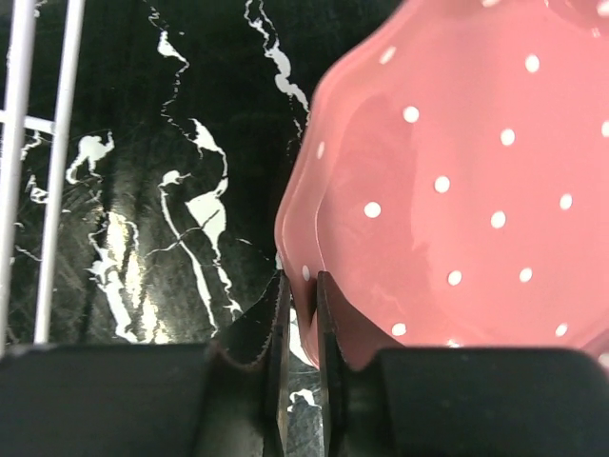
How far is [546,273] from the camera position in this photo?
0.568ft

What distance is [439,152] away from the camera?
149 mm

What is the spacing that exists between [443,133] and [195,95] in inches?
3.83

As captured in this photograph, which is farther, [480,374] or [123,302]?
[123,302]

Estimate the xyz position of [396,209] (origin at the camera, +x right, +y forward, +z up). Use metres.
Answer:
(0.036, 0.153, 0.009)

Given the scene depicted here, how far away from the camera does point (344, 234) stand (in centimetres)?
15.2

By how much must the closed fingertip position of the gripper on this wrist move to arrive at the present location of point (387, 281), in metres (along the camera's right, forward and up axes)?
(0.036, 0.009, -0.001)

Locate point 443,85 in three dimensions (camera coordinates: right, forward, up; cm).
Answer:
(5.2, 14.3, 5.7)

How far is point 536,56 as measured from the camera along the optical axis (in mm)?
147

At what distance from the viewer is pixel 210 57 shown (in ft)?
0.449

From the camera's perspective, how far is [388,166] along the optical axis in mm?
148

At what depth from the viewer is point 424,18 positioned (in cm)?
13.6

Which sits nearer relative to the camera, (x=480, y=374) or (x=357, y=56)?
(x=480, y=374)

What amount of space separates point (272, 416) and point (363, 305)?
9.7 cm

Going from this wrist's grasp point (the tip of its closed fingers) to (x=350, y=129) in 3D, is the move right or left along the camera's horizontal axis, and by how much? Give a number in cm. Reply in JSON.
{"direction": "right", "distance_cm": 1.8}

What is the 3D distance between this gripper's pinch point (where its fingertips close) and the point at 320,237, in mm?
19

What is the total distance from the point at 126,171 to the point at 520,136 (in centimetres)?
15.9

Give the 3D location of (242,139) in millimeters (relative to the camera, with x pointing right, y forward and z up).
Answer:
(-26, 145, 36)

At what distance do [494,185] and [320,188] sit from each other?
75 millimetres

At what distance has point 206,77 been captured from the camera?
138 mm

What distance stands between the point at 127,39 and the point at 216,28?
3.2cm

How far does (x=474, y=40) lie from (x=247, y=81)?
0.088 m

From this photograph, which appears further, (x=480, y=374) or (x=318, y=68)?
(x=318, y=68)

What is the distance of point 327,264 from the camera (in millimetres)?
152

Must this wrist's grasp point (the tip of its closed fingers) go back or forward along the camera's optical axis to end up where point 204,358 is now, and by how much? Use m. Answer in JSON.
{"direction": "back", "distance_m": 0.113}
